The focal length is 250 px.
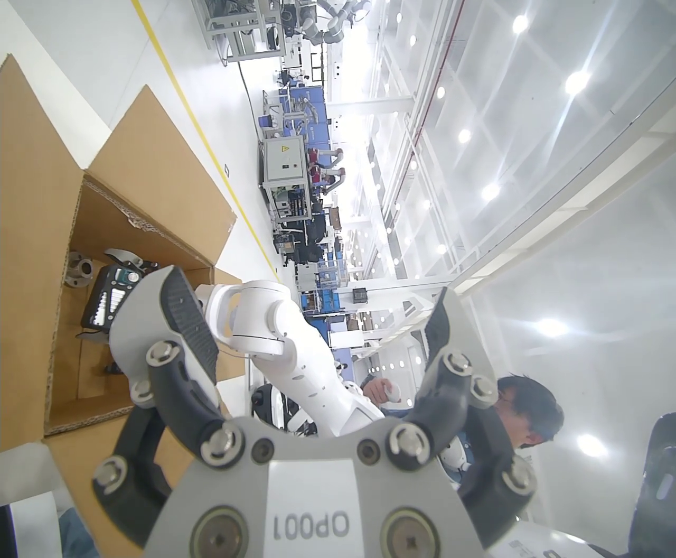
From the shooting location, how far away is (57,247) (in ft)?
0.622

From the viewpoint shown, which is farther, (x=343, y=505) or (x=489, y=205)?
(x=489, y=205)

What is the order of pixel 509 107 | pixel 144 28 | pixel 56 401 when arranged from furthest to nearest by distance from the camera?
pixel 509 107
pixel 144 28
pixel 56 401

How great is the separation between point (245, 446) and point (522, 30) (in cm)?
545.5

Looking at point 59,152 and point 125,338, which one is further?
point 59,152

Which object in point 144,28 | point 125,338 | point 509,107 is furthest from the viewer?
point 509,107

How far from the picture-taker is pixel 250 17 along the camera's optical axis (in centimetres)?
223.8

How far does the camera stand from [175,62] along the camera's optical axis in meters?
1.790

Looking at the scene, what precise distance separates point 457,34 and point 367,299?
5.679m

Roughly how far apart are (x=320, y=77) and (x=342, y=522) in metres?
7.952

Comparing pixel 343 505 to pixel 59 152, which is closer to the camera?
pixel 343 505

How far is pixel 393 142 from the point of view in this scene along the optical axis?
673.6cm

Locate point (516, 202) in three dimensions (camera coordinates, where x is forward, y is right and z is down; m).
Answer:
(3.630, 2.890, -1.114)

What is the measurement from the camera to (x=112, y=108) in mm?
1147

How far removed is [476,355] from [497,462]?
0.111ft

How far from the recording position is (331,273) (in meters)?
6.708

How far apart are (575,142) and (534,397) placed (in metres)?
3.513

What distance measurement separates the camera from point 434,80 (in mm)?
5134

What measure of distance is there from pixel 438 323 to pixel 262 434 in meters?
0.077

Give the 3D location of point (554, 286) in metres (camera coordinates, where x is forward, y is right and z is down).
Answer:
(3.176, 3.071, 0.114)

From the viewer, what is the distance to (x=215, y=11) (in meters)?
2.157

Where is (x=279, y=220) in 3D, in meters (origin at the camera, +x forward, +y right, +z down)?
(4.967, -0.836, -1.130)

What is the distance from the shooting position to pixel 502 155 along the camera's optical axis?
3.849 metres
